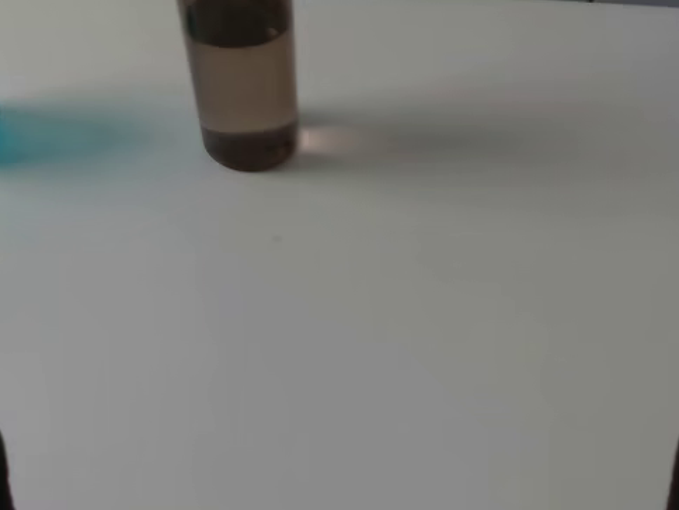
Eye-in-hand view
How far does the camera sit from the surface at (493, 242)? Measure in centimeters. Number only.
49.1
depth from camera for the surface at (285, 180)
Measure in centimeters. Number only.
51.7
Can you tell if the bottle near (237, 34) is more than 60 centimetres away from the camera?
No
